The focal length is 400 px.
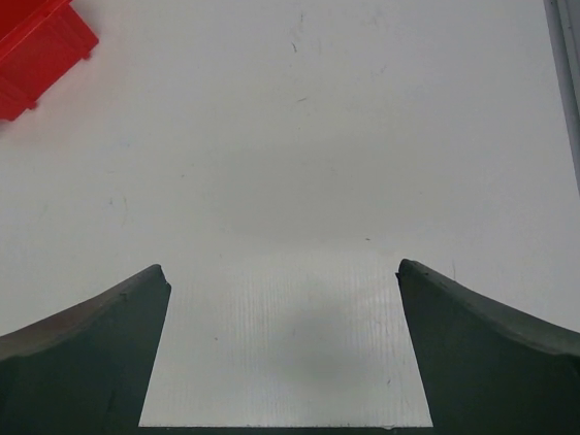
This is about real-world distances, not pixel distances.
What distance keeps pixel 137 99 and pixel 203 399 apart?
1.122 ft

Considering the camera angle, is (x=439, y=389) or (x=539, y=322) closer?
(x=539, y=322)

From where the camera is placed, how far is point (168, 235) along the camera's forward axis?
0.433 meters

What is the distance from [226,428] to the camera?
1.272 feet

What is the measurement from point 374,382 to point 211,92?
361 millimetres

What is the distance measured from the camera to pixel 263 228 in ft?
1.405

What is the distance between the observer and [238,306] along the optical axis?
1.351 feet

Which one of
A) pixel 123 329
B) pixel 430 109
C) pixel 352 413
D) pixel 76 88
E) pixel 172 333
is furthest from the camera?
pixel 76 88

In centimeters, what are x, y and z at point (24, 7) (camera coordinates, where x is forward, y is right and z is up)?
(49.6, -33.1, 26.1)

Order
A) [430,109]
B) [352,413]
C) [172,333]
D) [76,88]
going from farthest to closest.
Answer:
[76,88], [430,109], [172,333], [352,413]

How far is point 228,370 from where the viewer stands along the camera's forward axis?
399 mm

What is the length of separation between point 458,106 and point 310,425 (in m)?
0.369

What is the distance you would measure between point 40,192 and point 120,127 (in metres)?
0.116

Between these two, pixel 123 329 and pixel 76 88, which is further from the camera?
pixel 76 88

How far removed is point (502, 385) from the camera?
0.261ft

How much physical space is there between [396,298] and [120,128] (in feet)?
1.186

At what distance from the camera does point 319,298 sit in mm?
409

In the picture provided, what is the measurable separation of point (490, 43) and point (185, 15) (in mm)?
363

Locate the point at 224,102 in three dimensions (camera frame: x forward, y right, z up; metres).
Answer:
(0.464, -0.076, 0.132)

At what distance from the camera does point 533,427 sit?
0.070m

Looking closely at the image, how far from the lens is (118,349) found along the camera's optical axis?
103mm

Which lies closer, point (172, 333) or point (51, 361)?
point (51, 361)

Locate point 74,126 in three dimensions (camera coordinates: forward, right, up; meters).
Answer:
(0.469, -0.253, 0.107)
